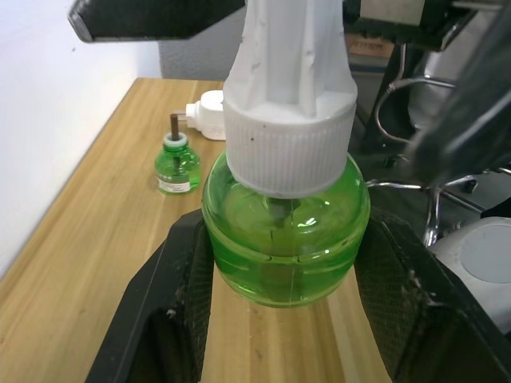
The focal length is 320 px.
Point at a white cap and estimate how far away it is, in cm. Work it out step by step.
Position in the image: (290, 88)
Endpoints: (224, 99), (355, 99)
Apparent size = 355 − 224 = 131 px
True size ≈ 2.4 cm
Depth = focal length × true size ÷ apparent size = 320 × 2.4 ÷ 131 = 5.9 cm
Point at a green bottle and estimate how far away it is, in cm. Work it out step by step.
Position in the image: (286, 251)
Endpoints: (208, 229), (363, 232)
Apparent size = √((363 − 208)² + (232 − 229)²) = 155 px
True size ≈ 3.7 cm
Depth = focal length × true size ÷ apparent size = 320 × 3.7 ÷ 155 = 7.6 cm
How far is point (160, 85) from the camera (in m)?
0.522
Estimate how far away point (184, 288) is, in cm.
6.1
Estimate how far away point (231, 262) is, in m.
0.076
